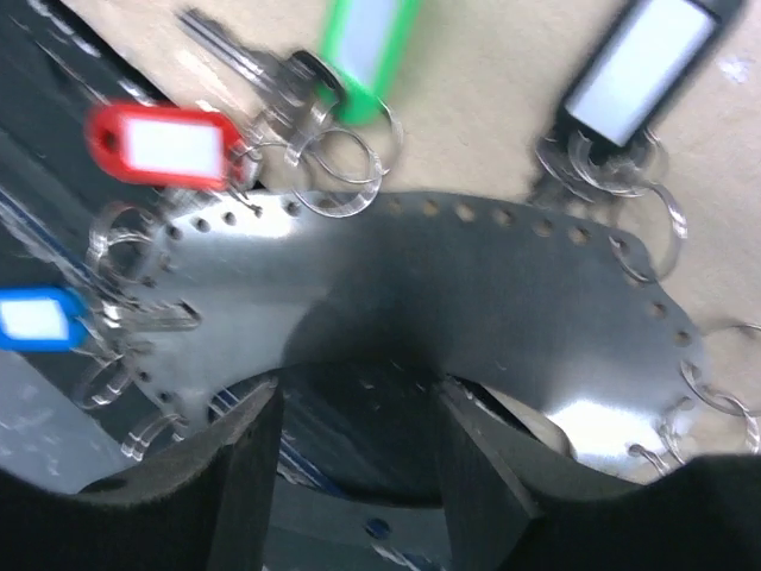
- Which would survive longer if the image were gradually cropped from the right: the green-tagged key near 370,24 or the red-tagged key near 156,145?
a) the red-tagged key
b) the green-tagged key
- a
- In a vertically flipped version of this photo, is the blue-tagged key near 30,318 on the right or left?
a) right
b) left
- b
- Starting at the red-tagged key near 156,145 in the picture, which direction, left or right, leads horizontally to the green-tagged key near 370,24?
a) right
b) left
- a
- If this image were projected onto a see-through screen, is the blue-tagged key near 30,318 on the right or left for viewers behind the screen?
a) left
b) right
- b
